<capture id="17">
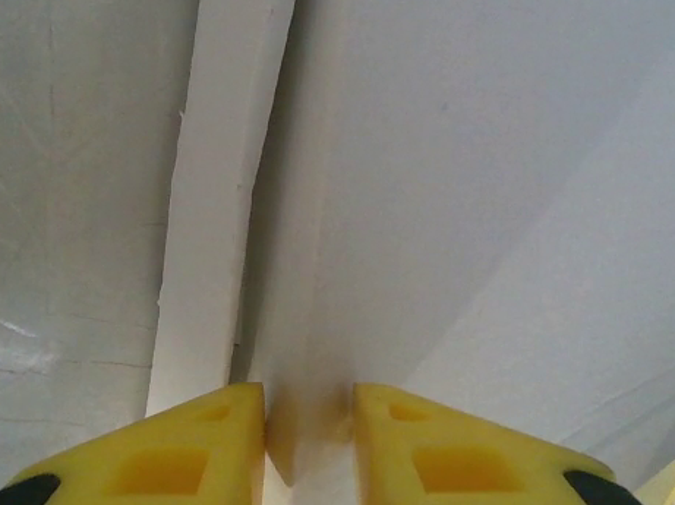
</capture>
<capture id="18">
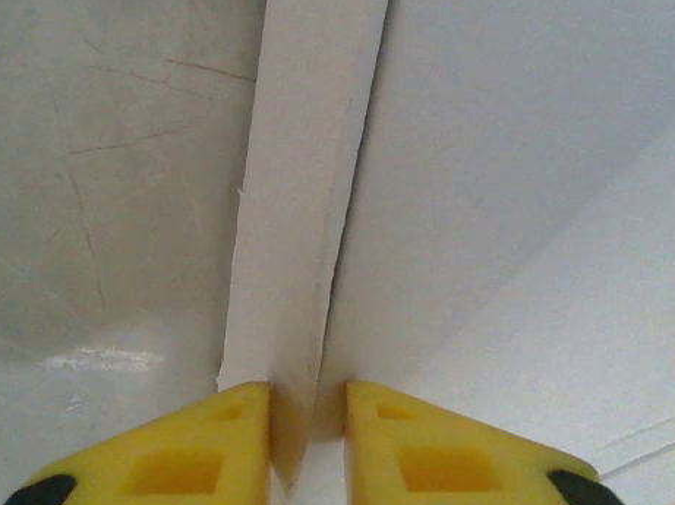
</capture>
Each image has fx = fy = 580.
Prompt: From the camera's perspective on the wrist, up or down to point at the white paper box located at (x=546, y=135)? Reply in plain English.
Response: Go up to aim at the white paper box located at (x=546, y=135).

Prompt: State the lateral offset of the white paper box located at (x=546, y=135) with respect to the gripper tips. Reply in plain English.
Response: Just about 4 centimeters to the right.

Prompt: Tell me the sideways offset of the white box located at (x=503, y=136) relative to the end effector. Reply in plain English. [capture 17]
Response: About 4 centimeters to the right.

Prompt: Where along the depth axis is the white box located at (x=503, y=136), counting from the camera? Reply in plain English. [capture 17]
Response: The camera is 11 centimeters from the white box located at (x=503, y=136).

